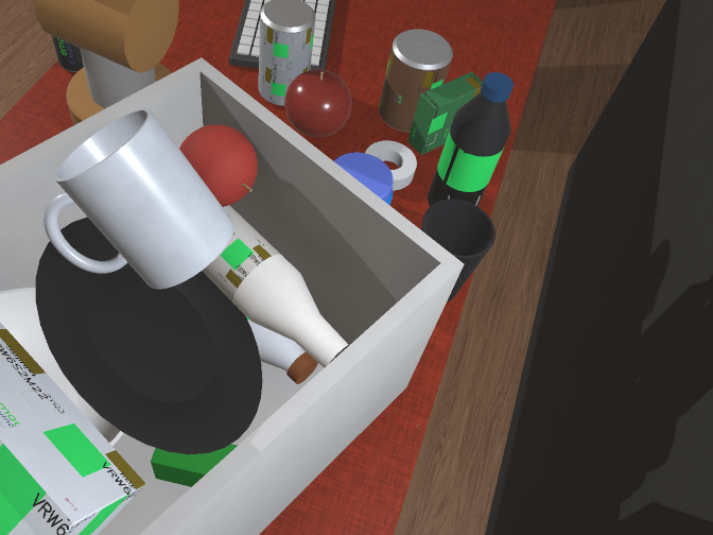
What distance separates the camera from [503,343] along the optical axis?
1.652 meters

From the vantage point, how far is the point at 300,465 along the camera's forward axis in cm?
54.7

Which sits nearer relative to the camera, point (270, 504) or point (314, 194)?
point (270, 504)

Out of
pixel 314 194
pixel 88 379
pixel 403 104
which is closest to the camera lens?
pixel 88 379

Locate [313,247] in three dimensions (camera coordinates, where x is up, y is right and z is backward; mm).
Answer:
(18, -40, -646)

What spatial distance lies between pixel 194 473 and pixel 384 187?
323 mm

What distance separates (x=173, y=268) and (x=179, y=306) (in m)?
0.108

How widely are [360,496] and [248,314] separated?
0.651 feet

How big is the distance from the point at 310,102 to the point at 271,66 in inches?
3.11

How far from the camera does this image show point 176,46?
37.25 inches

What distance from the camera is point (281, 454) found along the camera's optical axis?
47.1 centimetres

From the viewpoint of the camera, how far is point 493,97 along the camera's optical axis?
70.0 centimetres

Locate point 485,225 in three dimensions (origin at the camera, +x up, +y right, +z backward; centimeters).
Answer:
(4.3, 13.1, -71.4)

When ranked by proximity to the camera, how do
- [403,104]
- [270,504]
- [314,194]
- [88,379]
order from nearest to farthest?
[88,379] → [270,504] → [314,194] → [403,104]

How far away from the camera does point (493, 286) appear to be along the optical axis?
174.2 centimetres

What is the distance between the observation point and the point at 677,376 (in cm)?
78.4

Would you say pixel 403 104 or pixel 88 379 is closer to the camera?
pixel 88 379

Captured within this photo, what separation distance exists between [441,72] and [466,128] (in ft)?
0.455

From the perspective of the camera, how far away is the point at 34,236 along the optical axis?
57.7 cm

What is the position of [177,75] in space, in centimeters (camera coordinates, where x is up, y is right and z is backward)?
(16.6, -15.5, -59.8)

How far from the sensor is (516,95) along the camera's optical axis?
38.66 inches

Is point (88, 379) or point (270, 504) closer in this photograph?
point (88, 379)

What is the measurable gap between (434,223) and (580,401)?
517 mm
